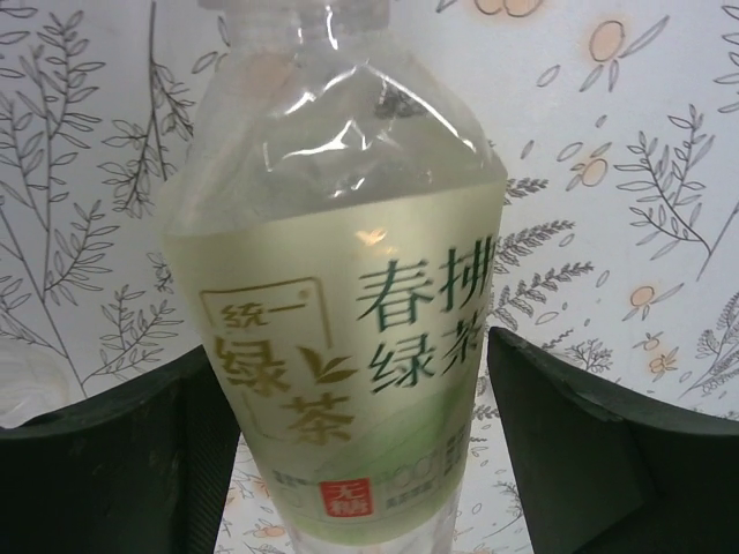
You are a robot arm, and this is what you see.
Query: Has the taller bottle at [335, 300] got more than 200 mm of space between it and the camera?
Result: no
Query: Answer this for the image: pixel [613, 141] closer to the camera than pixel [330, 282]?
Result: no
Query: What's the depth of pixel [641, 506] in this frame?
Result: I'd say 66 mm.
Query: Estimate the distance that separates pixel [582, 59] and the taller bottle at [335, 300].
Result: Best guess: 86 mm.
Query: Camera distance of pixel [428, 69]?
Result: Estimated at 104 mm.
